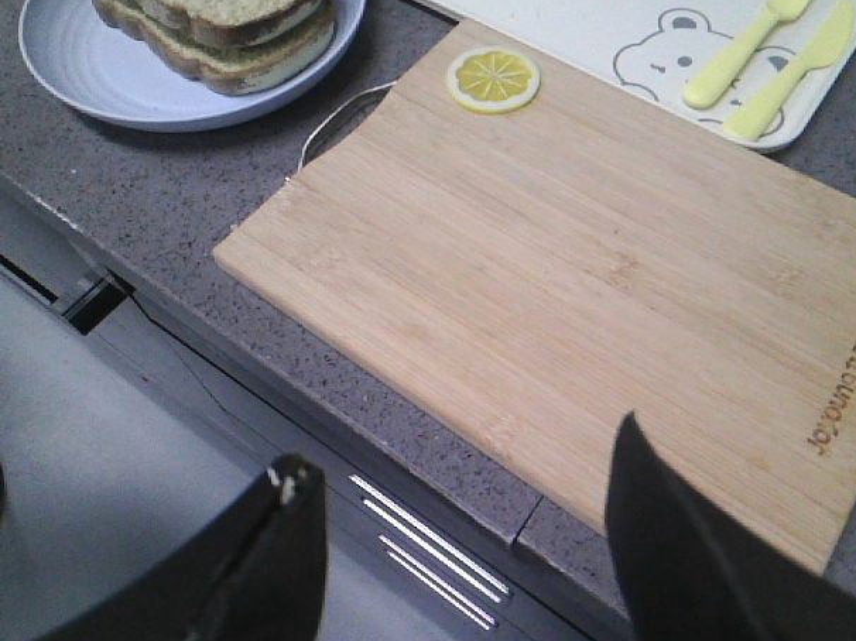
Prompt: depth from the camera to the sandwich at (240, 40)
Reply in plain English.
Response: Relative to the camera, the sandwich at (240, 40) sits at a depth of 42.6 centimeters.

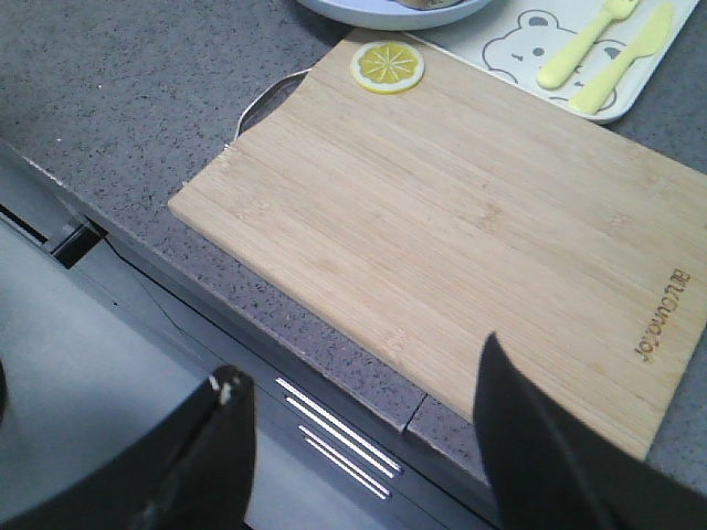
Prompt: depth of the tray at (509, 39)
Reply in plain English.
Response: Relative to the camera, the tray at (509, 39) sits at a depth of 47.2 centimeters.

